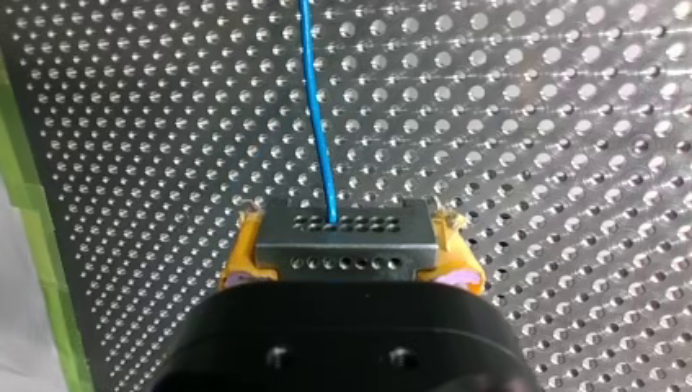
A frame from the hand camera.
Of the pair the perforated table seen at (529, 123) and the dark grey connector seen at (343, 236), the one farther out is the perforated table.
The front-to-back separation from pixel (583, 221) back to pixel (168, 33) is 0.053 m.
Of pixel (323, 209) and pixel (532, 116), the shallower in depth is pixel (323, 209).
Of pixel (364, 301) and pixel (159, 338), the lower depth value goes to pixel (364, 301).
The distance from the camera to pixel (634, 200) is 0.284 m.
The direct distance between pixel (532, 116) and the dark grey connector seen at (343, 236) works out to 0.203 m.
